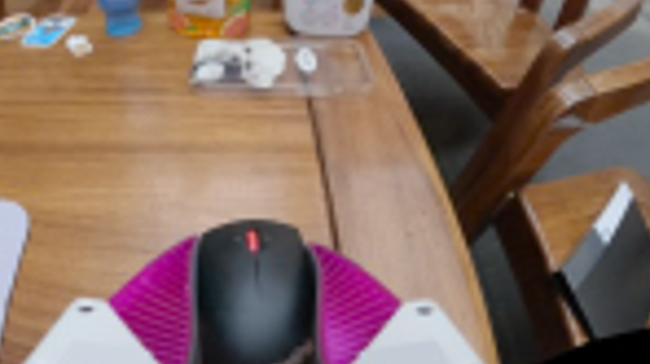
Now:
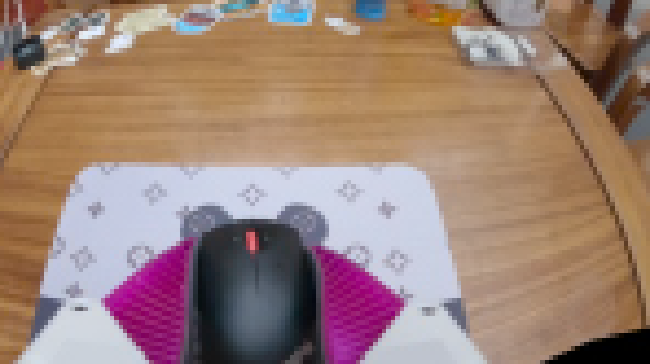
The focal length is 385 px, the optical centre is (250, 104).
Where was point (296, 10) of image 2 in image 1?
[51, 31]
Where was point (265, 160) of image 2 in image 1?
out of view
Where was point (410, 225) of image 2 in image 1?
out of view
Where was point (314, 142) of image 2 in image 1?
out of view
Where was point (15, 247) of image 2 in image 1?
out of view
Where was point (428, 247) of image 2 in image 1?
out of view
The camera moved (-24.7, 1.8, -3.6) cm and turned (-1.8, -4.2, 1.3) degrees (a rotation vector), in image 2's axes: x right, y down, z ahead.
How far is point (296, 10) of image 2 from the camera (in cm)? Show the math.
In image 1: (51, 31)
Lens distortion: too large to triangulate
Depth ≈ 43.3 cm
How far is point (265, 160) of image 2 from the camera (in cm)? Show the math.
In image 1: out of view, so can't triangulate
Depth ≈ 27.4 cm
